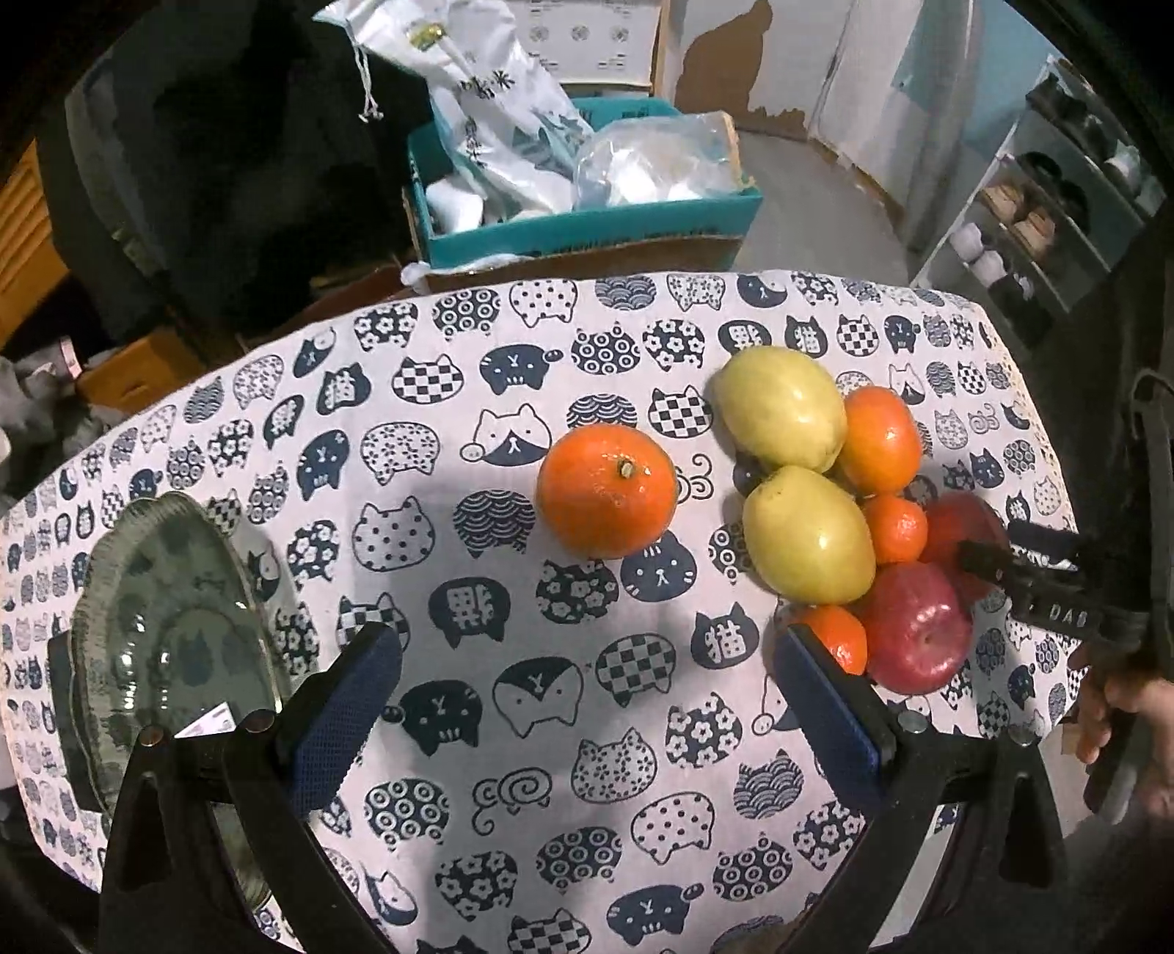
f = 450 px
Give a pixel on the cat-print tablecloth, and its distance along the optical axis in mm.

(513, 734), 182 mm

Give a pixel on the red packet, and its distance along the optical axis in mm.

This photo doesn't show any red packet.

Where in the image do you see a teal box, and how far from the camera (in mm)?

(588, 219), 345 mm

